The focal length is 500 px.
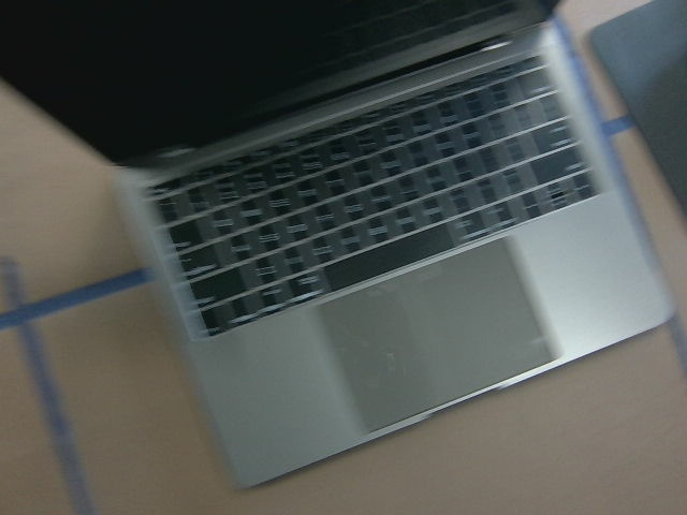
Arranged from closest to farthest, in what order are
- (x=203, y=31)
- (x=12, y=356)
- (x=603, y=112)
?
(x=203, y=31) < (x=12, y=356) < (x=603, y=112)

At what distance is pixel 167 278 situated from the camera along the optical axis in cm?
31.3

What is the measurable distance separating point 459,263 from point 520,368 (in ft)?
0.256

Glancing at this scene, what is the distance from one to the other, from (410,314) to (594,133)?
174mm

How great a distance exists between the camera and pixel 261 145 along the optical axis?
0.322 m

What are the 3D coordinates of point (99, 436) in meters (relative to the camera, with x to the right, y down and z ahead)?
(-0.151, 0.109, 0.308)

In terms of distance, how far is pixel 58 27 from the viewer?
7.38 inches

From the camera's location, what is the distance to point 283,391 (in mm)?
313

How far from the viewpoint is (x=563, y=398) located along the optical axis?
1.062 feet

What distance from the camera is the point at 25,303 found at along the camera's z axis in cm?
31.2

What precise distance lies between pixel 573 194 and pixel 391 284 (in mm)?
136

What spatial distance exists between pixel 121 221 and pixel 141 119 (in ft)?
0.249

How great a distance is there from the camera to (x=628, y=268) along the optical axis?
330 millimetres

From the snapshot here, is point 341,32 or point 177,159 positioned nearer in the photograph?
point 341,32

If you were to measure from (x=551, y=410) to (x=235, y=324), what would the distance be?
0.689 feet

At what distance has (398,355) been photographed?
31.9 centimetres

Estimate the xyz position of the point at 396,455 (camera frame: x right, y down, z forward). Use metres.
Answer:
(0.033, 0.123, 0.315)

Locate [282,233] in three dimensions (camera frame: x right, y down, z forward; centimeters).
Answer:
(-3.9, -1.7, 31.9)

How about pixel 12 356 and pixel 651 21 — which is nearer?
pixel 12 356

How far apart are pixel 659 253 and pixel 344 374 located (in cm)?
22.6

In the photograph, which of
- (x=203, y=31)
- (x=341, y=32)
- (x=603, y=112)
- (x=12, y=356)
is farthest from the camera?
(x=603, y=112)

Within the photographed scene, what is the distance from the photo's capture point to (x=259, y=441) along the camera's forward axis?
311 millimetres

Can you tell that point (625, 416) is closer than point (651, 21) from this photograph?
Yes
